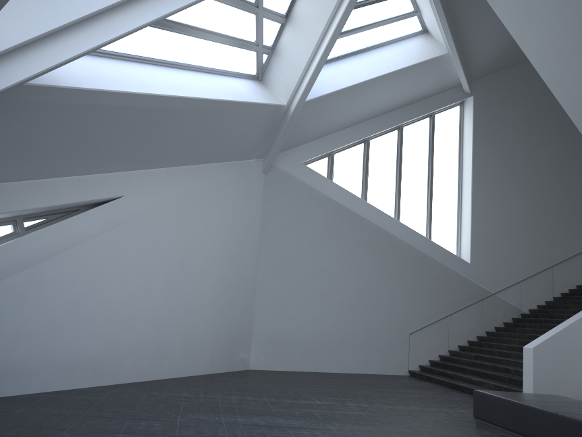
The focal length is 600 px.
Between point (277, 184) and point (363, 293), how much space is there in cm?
426

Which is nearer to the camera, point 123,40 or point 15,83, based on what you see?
point 15,83

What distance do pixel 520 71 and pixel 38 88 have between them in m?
18.6

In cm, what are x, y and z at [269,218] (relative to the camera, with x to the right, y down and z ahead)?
(-64, 0, 1732)

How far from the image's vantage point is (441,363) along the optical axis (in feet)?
59.1

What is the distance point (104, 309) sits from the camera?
11.1 m

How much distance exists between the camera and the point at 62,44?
7.84m

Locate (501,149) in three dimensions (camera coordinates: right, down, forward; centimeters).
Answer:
(739, -242, 2136)

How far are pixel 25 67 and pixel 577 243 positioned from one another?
20.5m

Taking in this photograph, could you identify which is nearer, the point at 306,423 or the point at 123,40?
the point at 306,423

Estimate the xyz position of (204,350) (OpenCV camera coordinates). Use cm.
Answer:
(-209, 317, 1434)

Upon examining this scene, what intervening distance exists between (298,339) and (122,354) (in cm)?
674

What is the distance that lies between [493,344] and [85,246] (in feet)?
41.3

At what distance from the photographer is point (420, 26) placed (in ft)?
60.8

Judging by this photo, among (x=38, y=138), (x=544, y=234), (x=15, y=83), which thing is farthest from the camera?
(x=544, y=234)

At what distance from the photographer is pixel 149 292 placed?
40.5ft

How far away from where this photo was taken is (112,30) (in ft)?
27.0

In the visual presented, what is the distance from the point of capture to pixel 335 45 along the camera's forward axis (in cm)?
1682

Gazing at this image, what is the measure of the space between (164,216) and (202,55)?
363 cm

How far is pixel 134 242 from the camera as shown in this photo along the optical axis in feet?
39.1

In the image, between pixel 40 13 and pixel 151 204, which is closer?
pixel 40 13

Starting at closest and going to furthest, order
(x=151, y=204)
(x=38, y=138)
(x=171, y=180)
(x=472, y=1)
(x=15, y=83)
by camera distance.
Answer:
(x=15, y=83)
(x=38, y=138)
(x=151, y=204)
(x=171, y=180)
(x=472, y=1)

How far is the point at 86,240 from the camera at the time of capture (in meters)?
10.7
